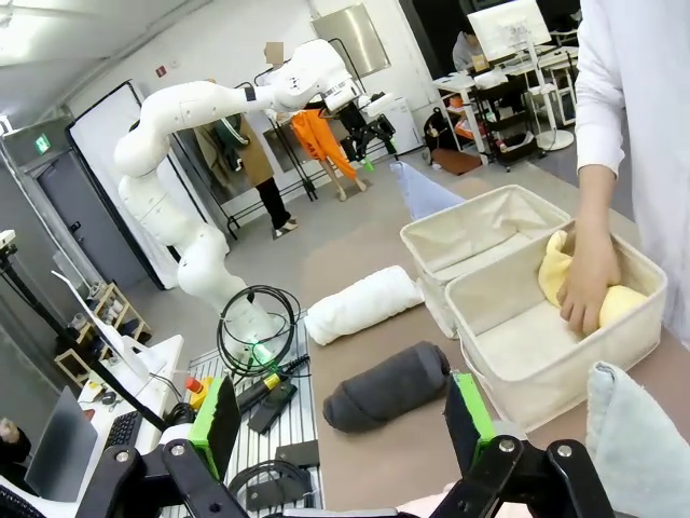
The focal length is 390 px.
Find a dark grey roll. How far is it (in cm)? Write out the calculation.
Pixel: (411, 378)
Edge pixels: (326, 420), (447, 360)
Size in the image = sqrt((447 - 326)^2 + (420 - 360)^2) = 135 px
Real size: about 21.2 cm
Depth = focal length * real size / size in the image = 390 * 21.2 / 135 = 61.2 cm
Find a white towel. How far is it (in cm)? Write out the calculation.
Pixel: (384, 294)
Edge pixels: (307, 330), (412, 281)
Size in the image = sqrt((412 - 307)^2 + (330 - 281)^2) = 116 px
Real size: about 23.2 cm
Depth = focal length * real size / size in the image = 390 * 23.2 / 116 = 78.0 cm
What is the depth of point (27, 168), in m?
3.009
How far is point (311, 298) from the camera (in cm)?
99.3
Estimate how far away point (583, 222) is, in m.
0.500
